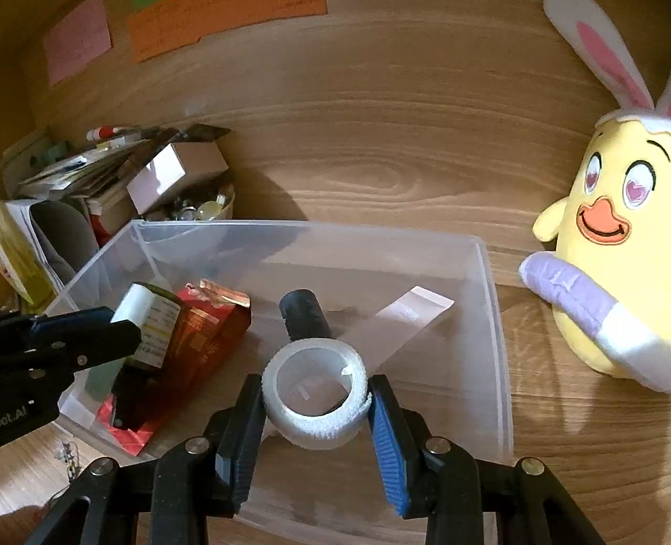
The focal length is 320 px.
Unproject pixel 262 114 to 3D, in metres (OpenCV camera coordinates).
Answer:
(-0.064, -0.146, 0.267)

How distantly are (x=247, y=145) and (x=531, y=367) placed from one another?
30.5cm

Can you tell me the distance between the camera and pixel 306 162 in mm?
288

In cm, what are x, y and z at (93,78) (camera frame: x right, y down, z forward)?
(-28.3, -24.8, 25.6)

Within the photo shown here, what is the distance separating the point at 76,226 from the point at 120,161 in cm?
7.6

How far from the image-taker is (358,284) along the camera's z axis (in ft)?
0.71

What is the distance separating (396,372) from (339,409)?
10.5cm

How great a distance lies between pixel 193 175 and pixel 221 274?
9.5 centimetres

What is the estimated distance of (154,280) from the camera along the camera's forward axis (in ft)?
0.82

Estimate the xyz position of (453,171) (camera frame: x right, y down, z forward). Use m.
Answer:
(0.102, -0.089, 0.258)

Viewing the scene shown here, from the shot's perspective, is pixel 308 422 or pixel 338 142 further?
pixel 338 142

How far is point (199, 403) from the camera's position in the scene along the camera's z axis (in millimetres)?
182

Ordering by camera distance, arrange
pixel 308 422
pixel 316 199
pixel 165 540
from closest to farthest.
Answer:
pixel 165 540 → pixel 308 422 → pixel 316 199

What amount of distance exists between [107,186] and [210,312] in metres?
0.18

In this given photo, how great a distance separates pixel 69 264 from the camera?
23.3 cm

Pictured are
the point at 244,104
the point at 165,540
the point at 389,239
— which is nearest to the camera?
the point at 165,540

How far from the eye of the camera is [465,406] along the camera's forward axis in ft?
0.56

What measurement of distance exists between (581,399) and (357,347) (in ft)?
0.53

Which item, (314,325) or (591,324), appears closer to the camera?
(591,324)

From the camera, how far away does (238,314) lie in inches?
8.26

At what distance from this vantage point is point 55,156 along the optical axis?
30.3cm

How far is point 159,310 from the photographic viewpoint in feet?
0.58

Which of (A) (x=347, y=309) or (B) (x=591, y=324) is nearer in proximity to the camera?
(B) (x=591, y=324)
